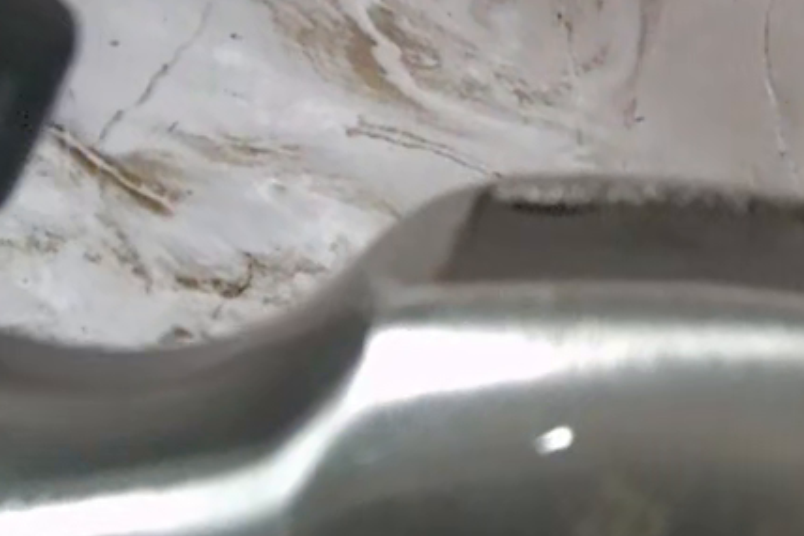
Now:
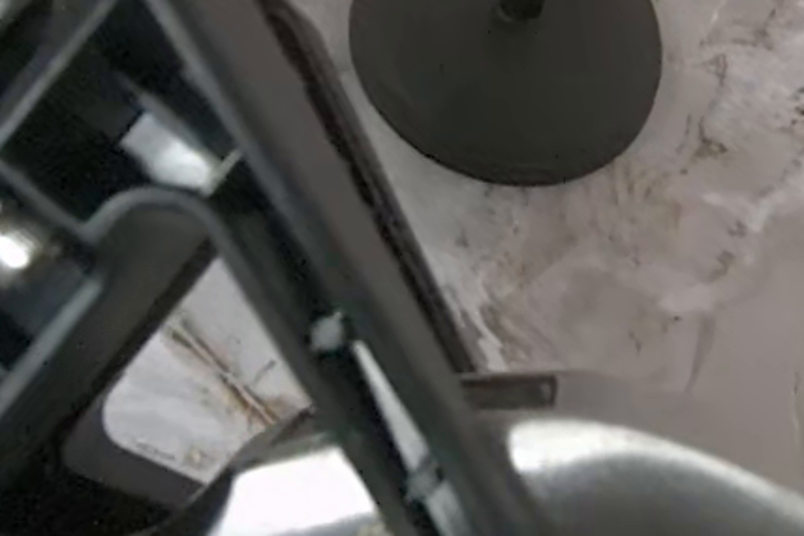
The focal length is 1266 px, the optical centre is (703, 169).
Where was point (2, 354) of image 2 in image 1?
moved
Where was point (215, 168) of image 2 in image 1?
moved
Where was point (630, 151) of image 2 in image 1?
out of view
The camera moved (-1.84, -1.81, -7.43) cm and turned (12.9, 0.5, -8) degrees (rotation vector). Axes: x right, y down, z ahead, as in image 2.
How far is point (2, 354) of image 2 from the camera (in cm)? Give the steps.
Match in image 1: it moved, so can't triangulate
Estimated depth ≈ 10.8 cm
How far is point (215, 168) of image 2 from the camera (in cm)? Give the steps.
Match in image 1: it moved, so can't triangulate
Estimated depth ≈ 10.9 cm
